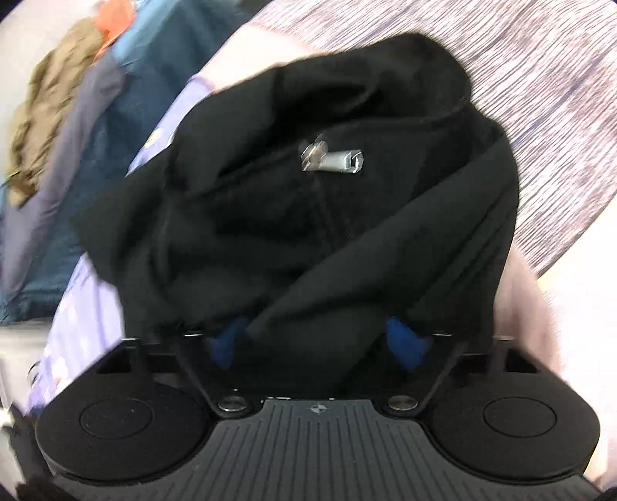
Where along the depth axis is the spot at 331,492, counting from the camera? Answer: 1.4 in
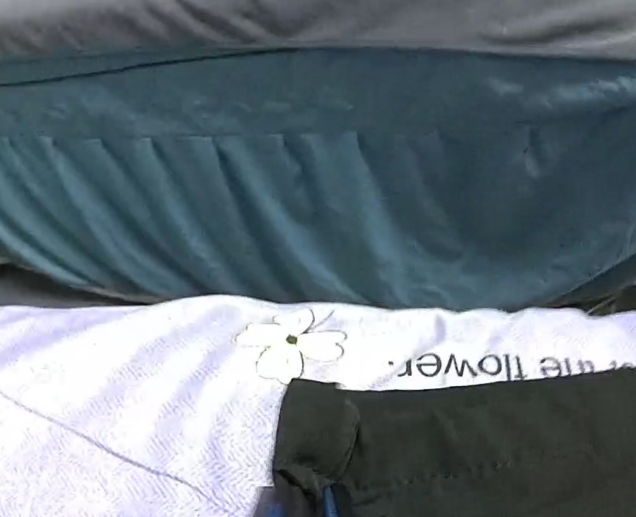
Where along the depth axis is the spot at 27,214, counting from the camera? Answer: 33.6 in
